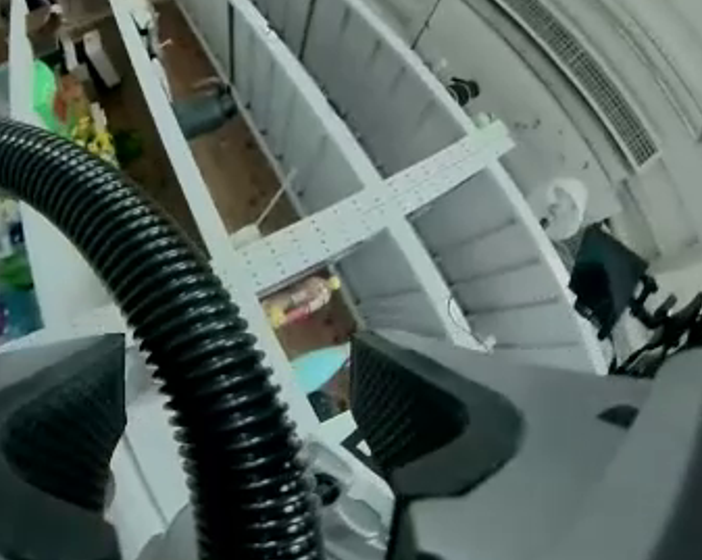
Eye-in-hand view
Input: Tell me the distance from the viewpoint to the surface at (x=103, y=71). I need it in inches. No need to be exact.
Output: ~39 in
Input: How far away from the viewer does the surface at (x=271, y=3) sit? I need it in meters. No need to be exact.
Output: ~1.32 m
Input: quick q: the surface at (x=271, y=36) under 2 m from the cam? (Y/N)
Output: Y
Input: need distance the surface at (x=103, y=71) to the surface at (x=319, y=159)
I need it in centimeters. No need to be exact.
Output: ~123 cm
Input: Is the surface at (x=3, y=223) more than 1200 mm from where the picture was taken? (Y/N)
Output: N
